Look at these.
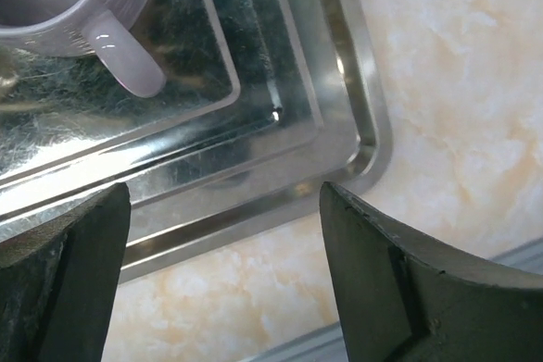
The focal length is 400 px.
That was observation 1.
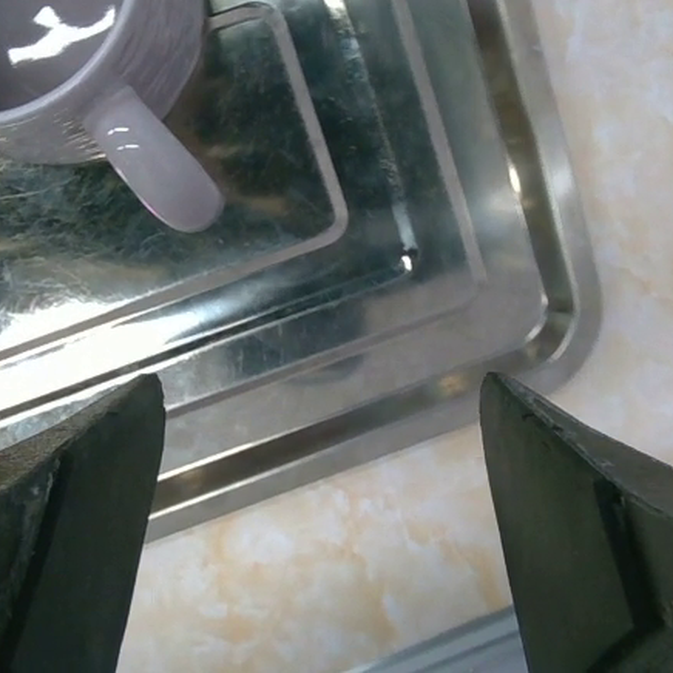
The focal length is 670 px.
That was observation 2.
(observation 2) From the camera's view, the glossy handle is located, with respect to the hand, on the left.
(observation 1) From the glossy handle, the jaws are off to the right as seen in the photo.
